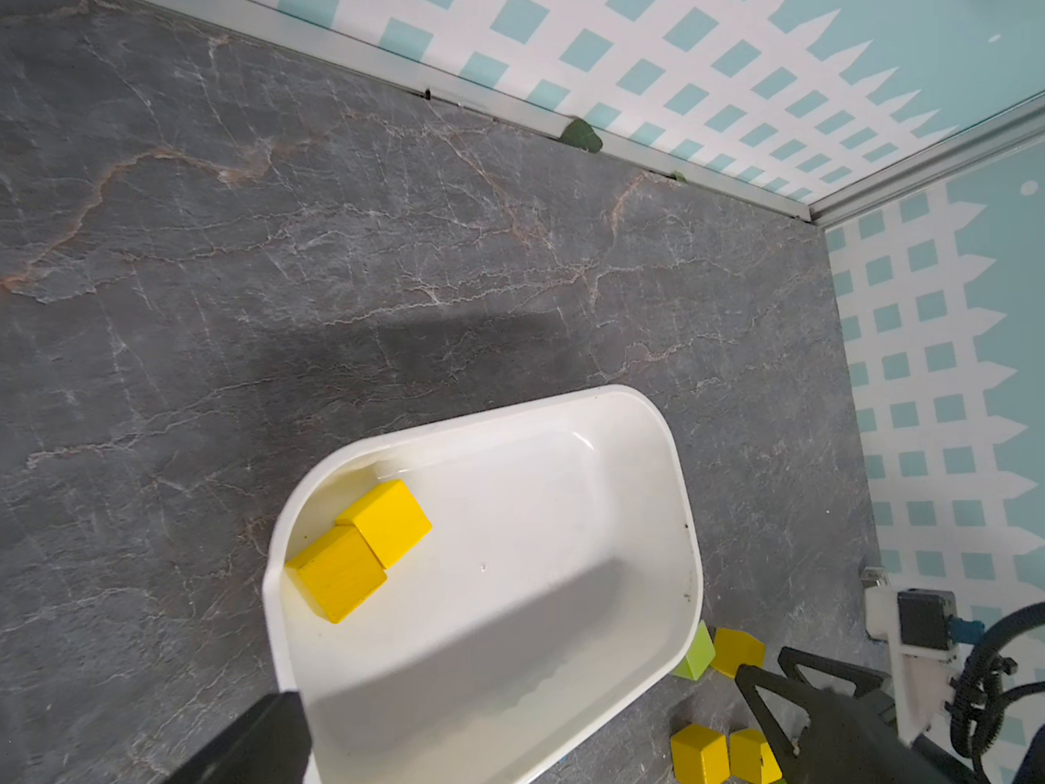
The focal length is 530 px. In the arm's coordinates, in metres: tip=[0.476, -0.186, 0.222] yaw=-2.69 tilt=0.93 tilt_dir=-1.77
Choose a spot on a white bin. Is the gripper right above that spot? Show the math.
White bin: at (657, 491)
Spot straight below the gripper: (285, 621)
Gap right in the image ≈ 0.210 m
Gap up in the image ≈ 0.067 m
Image right, in the arm's axes = (cos(yaw), sin(yaw)) = (cos(-2.69), sin(-2.69)) = (-0.900, -0.436)
Image up, in the arm's axes = (-sin(yaw), cos(yaw)) = (0.436, -0.900)
Move = gap right × image right + gap up × image up = 0.210 × (-0.900, -0.436) + 0.067 × (0.436, -0.900) = (-0.160, -0.152) m
Goal = tip + move = (0.476, -0.186) + (-0.160, -0.152) = (0.316, -0.338) m
Distance to move = √((-0.160)² + (-0.152)²) = 0.221 m
Lined up (within 0.02 m)? 0.221 ≥ 0.02, so no
